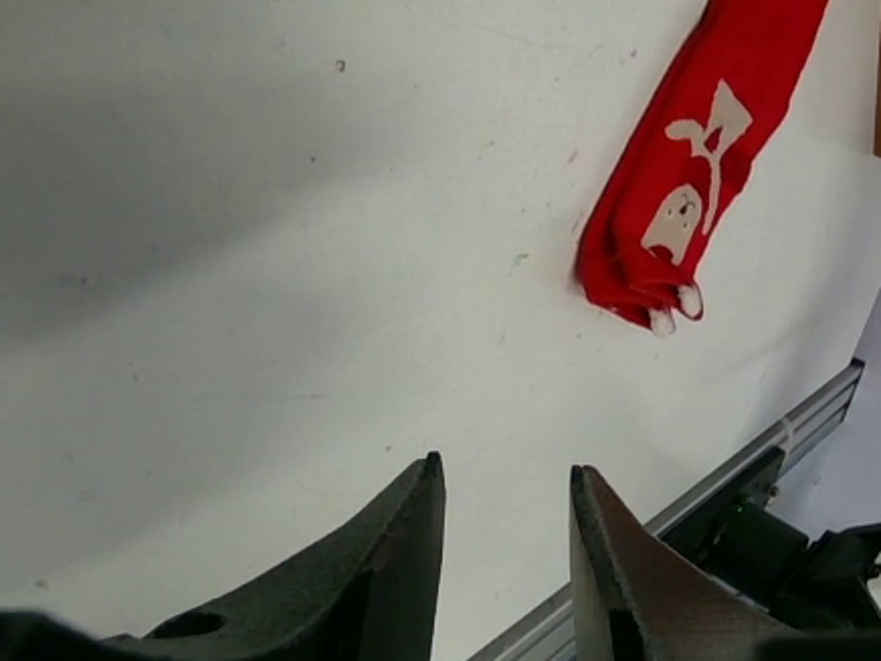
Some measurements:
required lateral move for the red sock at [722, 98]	Right.
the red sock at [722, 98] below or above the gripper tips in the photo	Above.
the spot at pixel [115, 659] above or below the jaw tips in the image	Below.
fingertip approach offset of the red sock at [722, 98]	203 mm.
